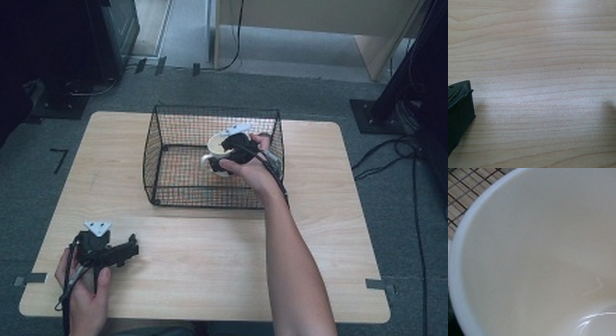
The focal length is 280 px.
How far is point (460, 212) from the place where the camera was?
220mm

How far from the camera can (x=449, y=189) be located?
234 millimetres

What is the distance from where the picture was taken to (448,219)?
218mm

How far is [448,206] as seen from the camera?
225 millimetres
